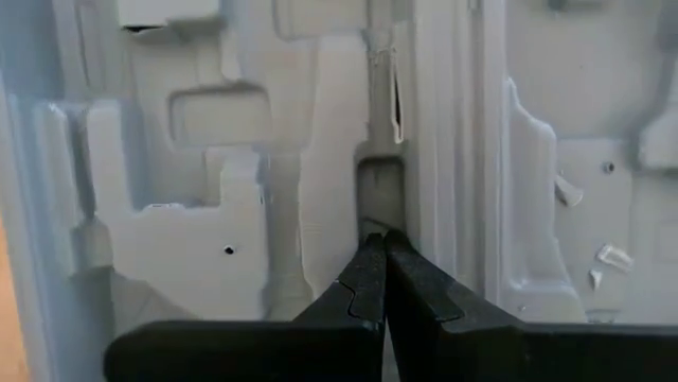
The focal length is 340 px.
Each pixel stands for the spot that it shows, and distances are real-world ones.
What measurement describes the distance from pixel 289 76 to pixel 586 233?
0.103 meters

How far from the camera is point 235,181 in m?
0.099

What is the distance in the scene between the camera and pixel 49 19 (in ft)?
0.344

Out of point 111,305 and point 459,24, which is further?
point 111,305

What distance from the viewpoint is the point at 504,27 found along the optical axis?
9.2cm

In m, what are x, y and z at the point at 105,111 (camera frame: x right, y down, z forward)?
(-0.069, -0.024, 0.099)

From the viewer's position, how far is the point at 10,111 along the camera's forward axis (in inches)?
3.80

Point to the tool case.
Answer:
(213,213)

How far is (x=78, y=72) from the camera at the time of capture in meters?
0.106

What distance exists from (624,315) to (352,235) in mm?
91

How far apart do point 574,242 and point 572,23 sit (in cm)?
6.5

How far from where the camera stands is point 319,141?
10.2 centimetres

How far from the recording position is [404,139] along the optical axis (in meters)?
0.101

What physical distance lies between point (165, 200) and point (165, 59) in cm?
4.3

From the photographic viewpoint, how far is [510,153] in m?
0.101

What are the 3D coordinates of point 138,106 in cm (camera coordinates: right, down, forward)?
(-6.3, -2.7, 10.6)
